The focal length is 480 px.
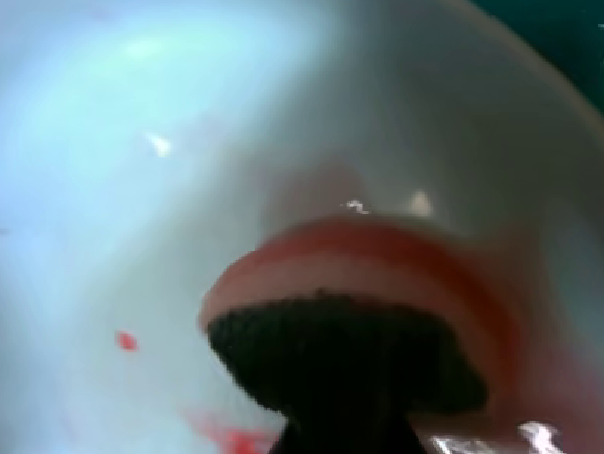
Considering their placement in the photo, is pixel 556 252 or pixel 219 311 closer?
pixel 556 252

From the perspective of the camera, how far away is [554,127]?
0.082 metres

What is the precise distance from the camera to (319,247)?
9.7 cm

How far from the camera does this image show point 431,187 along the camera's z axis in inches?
3.60

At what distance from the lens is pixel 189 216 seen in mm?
108

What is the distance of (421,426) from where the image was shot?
0.325 ft

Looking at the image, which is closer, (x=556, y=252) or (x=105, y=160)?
(x=556, y=252)

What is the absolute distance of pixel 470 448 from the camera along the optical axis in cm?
9.6

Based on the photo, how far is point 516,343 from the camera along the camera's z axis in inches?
3.61

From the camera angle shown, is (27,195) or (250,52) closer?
(250,52)

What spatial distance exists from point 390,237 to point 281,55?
0.042 metres

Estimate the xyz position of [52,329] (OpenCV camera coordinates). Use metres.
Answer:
(-0.064, 0.026, 0.129)

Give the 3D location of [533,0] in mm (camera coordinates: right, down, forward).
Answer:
(38, -37, 76)

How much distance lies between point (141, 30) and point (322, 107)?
43 mm

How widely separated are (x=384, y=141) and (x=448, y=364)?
4.6 centimetres

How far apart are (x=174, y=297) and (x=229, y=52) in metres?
0.055

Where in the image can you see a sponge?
(356,315)

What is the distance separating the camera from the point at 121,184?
0.375 feet
